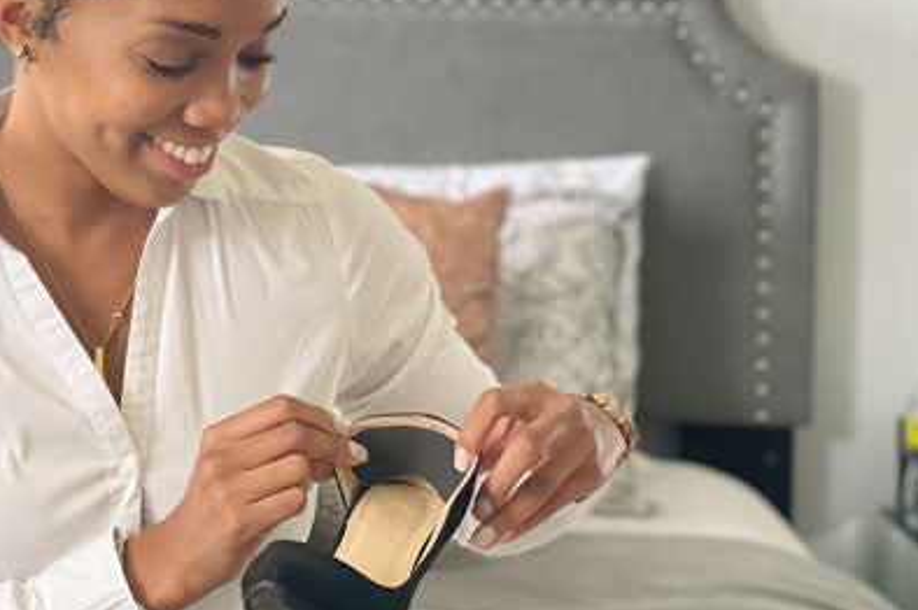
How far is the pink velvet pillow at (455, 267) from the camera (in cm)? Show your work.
Endpoints: (379, 184), (480, 352)
True size ~ 27.5 cm
Apparent size = sqrt((480 - 379)**2 + (352 - 184)**2) = 196 px
Focal length ~ 1930 px
Distance from the camera = focal length * true size / apparent size = 1930 * 27.5 / 196 = 270.8 cm
